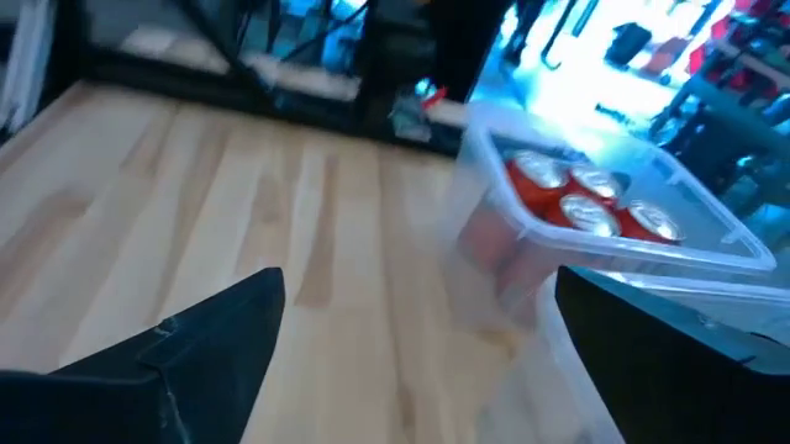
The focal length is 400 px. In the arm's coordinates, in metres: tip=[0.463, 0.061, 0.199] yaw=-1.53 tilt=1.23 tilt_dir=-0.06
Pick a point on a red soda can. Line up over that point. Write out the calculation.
Red soda can: pixel (594, 183)
Where the gripper would land: below the picture
Error right in the picture ≈ 0.216 m
Error up in the picture ≈ 0.248 m
Picture right, in the arm's axes = (cos(yaw), sin(yaw)) = (cos(-1.53), sin(-1.53)) = (0.041, -0.999)
Picture up, in the arm's axes = (-sin(yaw), cos(yaw)) = (0.999, 0.041)
Move = error right · picture right + error up · picture up = 0.216 · (0.041, -0.999) + 0.248 · (0.999, 0.041) = (0.257, -0.206) m
Goal = tip + move = (0.463, 0.061) + (0.257, -0.206) = (0.720, -0.145) m
Length of the move = √(0.257² + (-0.206)²) = 0.329 m
Lined up already (within 0.02 m)? 0.329 ≥ 0.02, so no
